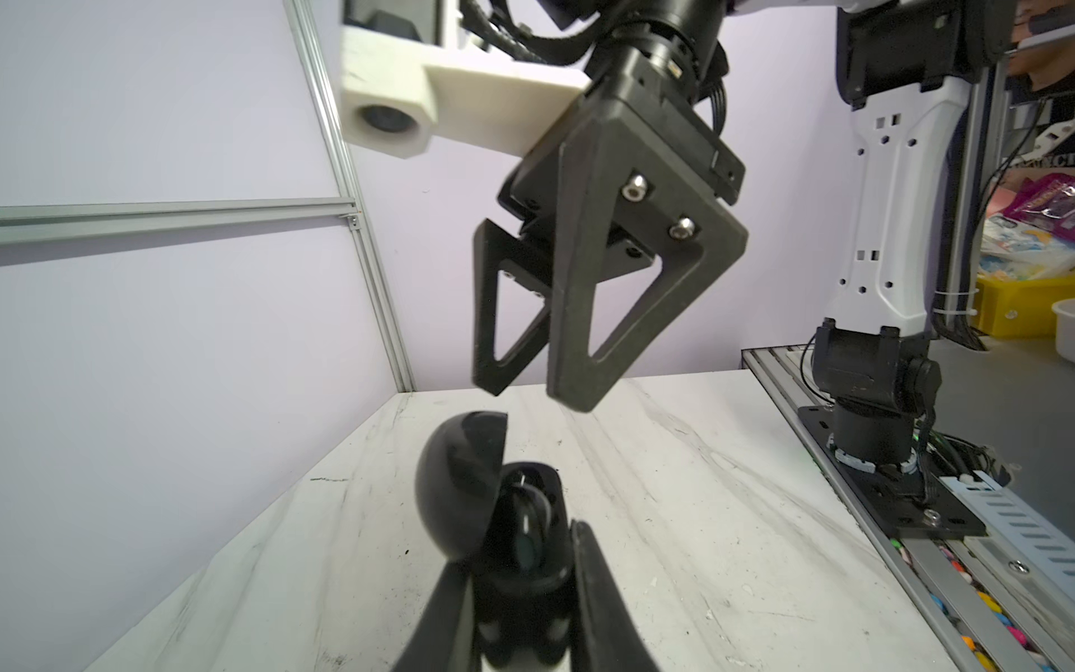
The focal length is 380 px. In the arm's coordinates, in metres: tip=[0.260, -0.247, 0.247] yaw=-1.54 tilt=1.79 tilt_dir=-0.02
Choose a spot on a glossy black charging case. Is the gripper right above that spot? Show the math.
Glossy black charging case: at (459, 483)
Where the gripper would land: (529, 544)
Error right in the picture ≈ -0.010 m
Error up in the picture ≈ -0.008 m, ignoring height (the point only appears above the landing spot because of the viewpoint)
Picture right, in the arm's axes = (cos(yaw), sin(yaw)) = (cos(-1.54), sin(-1.54)) = (0.031, -1.000)
Picture up, in the arm's axes = (-sin(yaw), cos(yaw)) = (1.000, 0.031)
Move = error right × picture right + error up × picture up = -0.010 × (0.031, -1.000) + (-0.008) × (1.000, 0.031) = (-0.008, 0.010) m
Goal = tip + move = (0.260, -0.247) + (-0.008, 0.010) = (0.252, -0.237) m
Length of the move = √((-0.008)² + 0.010²) = 0.013 m
Lined up (within 0.02 m)? 0.013 < 0.02, so yes
